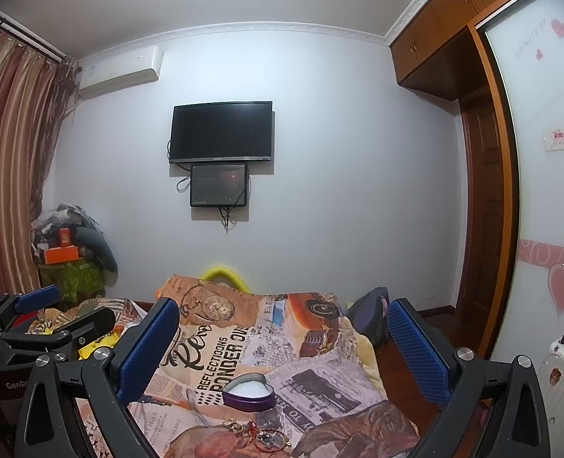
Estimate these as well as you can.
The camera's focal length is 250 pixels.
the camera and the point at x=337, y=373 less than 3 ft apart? yes
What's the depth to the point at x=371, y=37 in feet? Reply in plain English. 5.2 ft or so.
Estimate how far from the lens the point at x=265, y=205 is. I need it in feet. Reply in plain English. I'd say 5.6 ft.
